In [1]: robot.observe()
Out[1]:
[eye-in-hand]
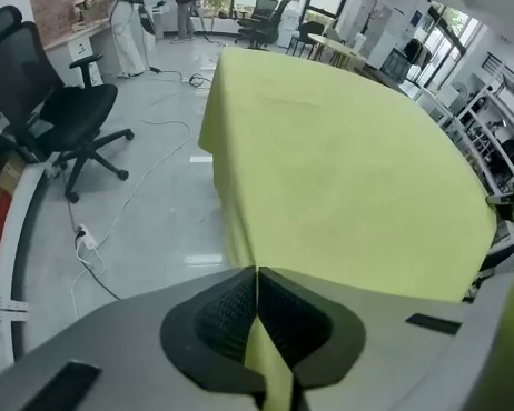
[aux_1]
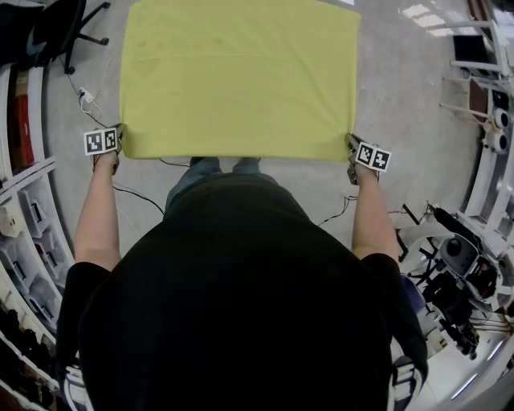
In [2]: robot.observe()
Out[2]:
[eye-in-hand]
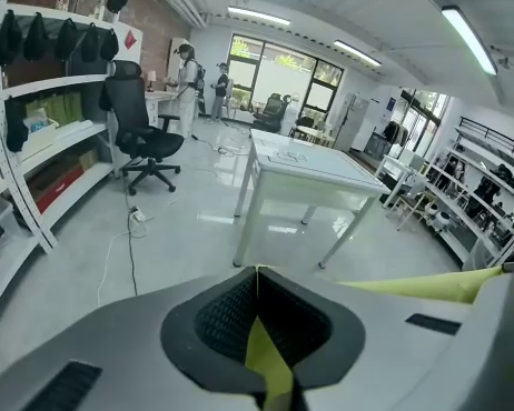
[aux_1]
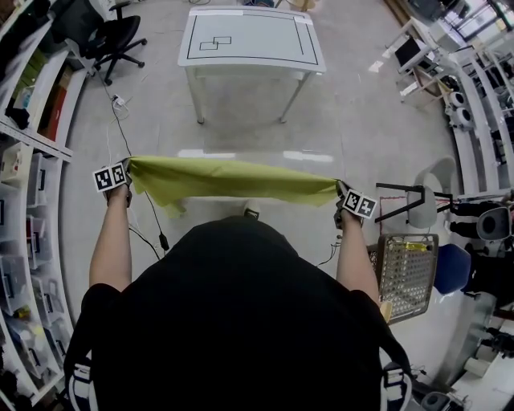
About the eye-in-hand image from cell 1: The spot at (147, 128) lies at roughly 108.5 cm from the camera.
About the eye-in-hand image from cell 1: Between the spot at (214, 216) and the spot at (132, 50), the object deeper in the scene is the spot at (132, 50).
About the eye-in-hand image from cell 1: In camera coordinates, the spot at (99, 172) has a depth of 85.5 cm.
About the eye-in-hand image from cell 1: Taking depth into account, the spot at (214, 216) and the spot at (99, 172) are 86.2 cm apart.
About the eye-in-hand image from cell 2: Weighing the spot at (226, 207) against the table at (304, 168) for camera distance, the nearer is the table at (304, 168).
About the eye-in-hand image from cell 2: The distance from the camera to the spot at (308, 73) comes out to 396.2 cm.
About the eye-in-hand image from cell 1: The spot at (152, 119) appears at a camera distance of 112.9 cm.
